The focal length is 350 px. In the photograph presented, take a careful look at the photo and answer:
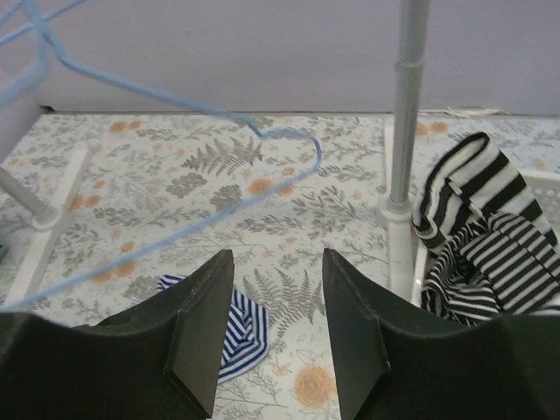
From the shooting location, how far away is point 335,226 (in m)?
0.520

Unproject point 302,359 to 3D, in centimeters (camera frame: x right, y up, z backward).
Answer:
(2.7, -17.9, -42.2)

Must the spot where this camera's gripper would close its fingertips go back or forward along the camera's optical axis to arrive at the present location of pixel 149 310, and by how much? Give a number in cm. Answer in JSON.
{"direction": "back", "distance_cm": 6.8}

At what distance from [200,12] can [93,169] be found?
36.3 cm

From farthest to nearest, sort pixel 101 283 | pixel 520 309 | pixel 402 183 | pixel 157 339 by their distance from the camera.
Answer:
pixel 101 283 > pixel 402 183 > pixel 520 309 > pixel 157 339

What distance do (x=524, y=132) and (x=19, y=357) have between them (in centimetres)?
69.8

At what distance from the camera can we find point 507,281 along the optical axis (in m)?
0.318

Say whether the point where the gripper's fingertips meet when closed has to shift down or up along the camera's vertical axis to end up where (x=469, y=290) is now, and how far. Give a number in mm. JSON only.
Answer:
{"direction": "down", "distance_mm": 54}

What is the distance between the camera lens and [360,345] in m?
0.077

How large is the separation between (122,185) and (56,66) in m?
0.332

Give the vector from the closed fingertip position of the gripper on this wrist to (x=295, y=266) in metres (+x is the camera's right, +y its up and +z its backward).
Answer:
(0.023, -0.056, -0.345)

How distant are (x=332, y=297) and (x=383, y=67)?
0.571 m

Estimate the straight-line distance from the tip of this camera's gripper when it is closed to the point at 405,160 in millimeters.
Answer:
306

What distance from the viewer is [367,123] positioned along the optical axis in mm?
631

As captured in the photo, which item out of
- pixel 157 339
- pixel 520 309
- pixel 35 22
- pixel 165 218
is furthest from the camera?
pixel 35 22

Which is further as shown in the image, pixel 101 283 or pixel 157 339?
pixel 101 283

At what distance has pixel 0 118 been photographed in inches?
30.25

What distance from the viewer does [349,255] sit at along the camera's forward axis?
19.27 inches

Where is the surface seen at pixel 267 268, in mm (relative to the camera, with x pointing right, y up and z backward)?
(-19, -79, -499)

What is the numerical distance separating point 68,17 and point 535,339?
0.810 meters

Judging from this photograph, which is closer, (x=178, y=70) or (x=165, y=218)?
(x=165, y=218)

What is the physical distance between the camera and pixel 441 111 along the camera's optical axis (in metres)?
0.631

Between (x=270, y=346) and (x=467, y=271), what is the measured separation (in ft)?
0.814

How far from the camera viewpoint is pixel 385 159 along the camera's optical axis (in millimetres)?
574

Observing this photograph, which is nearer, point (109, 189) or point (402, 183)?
point (402, 183)

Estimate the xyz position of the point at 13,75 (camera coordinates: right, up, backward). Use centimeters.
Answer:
(-61.2, 31.7, -77.9)

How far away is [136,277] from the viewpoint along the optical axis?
52.4 centimetres
